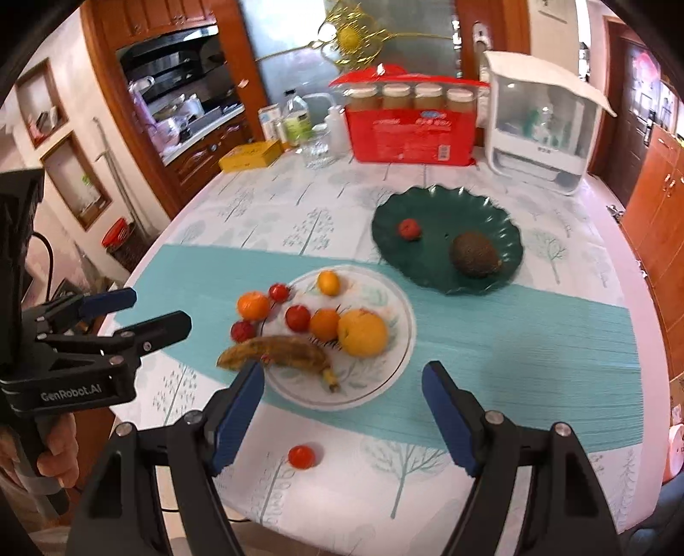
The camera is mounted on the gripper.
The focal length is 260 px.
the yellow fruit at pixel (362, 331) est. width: 2.1 inches
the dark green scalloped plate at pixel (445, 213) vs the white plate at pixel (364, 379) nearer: the white plate
